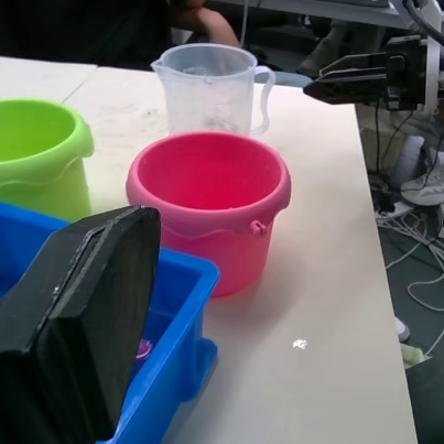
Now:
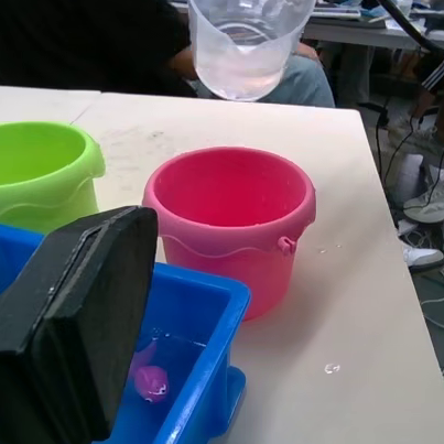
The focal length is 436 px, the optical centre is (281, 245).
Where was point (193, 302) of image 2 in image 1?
[168, 279]
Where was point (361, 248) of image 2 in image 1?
[338, 232]
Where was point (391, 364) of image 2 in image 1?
[353, 341]
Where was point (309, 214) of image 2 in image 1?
[281, 200]
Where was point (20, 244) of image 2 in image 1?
[12, 220]
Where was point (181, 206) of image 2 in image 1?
[165, 187]
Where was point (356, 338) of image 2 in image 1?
[323, 317]
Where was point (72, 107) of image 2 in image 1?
[68, 81]
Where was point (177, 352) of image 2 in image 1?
[155, 323]
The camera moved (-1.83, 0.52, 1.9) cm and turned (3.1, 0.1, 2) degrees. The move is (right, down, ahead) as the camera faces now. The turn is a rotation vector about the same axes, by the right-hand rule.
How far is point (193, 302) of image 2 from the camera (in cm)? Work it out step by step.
Match in image 1: (168, 279)
Lens distortion: small
Without the rotation = (168, 279) rotated by (-3.1, -0.1, -2) degrees = (168, 307)
Shift in x = 168 - 193 = -25 px
Pixels from centre = 168 - 281 = -113 px
Depth = (focal length * move right - pixels from centre * move ahead) / shift = (436 * (-1.83) - (-113) * 1.9) / (-25) = (-797.88 - (-214.7)) / (-25) = -583.18 / (-25) = 23.3 cm
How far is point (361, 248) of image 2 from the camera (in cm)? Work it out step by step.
Match in image 1: (338, 232)
Lens distortion: small
Without the rotation = (338, 232) rotated by (-3.1, -0.1, -2) degrees = (337, 254)
Shift in x = 337 - 361 = -24 px
Pixels from centre = 337 - 281 = 56 px
Depth = (focal length * move right - pixels from centre * move ahead) / shift = (436 * (-1.83) - 56 * 1.9) / (-24) = (-797.88 - 106.4) / (-24) = -904.28 / (-24) = 37.7 cm
